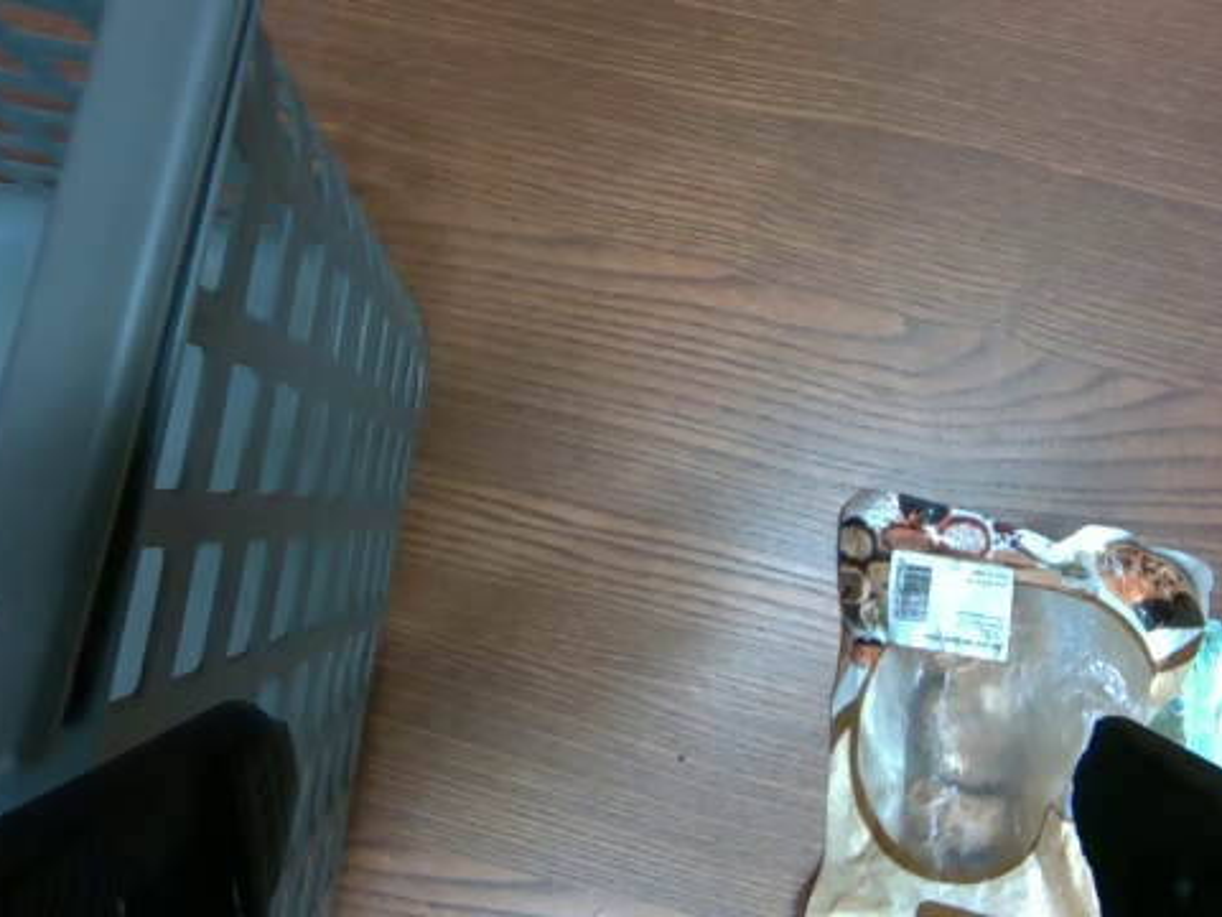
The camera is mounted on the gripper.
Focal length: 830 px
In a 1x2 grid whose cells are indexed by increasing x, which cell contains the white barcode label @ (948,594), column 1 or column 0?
column 1
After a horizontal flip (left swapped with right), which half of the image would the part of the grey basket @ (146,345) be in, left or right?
right
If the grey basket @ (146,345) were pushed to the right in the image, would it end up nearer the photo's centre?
yes
